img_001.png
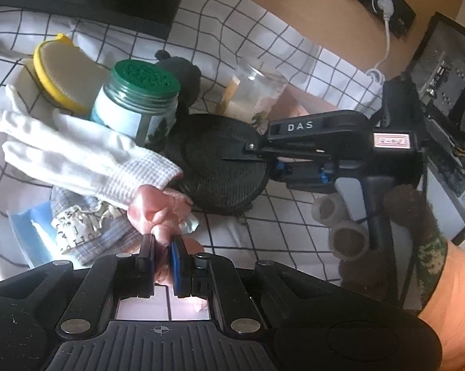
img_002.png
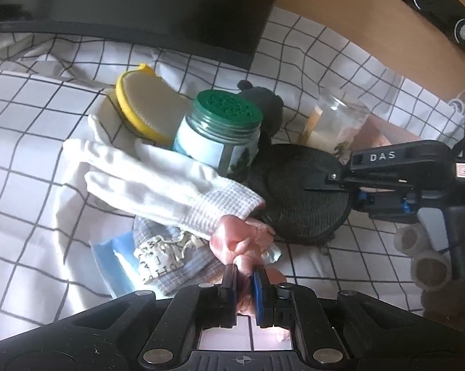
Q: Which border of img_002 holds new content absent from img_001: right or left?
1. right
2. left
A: 2.
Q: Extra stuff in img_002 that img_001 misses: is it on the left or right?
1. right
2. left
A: 2.
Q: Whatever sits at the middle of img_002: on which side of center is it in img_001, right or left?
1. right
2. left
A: 2.
